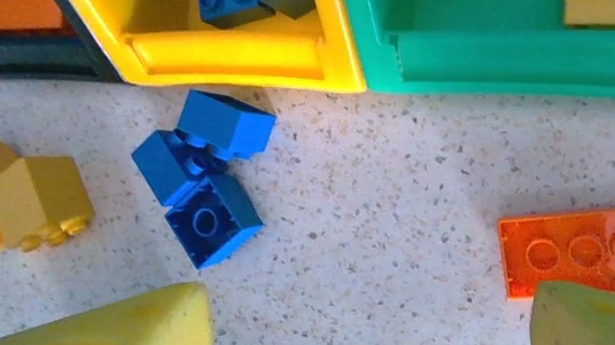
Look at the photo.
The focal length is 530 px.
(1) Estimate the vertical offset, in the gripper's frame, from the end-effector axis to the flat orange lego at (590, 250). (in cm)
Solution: down: 6.3 cm
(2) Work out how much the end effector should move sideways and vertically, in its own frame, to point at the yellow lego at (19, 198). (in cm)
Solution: left: 17.9 cm; down: 8.6 cm
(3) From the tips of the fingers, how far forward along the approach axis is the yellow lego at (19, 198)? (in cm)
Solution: about 15.3 cm
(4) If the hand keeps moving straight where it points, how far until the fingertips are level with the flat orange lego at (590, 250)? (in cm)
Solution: about 8.9 cm
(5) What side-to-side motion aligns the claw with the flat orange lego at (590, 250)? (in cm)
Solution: right: 8.6 cm
